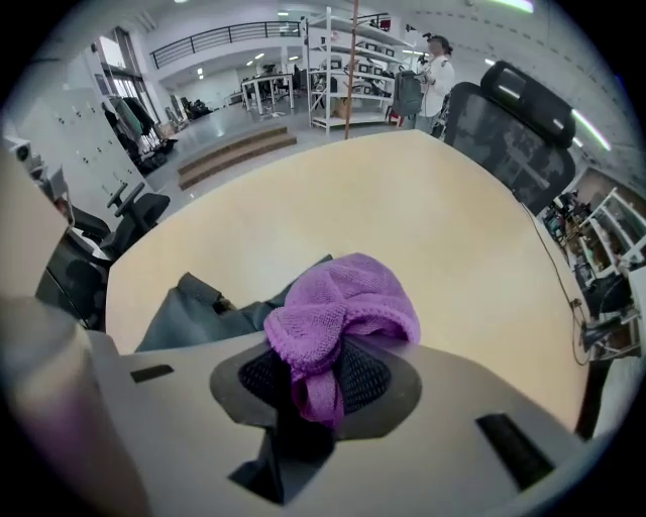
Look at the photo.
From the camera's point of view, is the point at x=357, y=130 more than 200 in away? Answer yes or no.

no

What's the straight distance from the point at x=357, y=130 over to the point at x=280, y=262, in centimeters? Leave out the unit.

327.8

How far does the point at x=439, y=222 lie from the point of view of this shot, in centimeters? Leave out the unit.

19.1

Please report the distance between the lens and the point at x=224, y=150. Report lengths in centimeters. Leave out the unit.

189.1

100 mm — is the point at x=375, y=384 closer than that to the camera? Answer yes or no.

yes

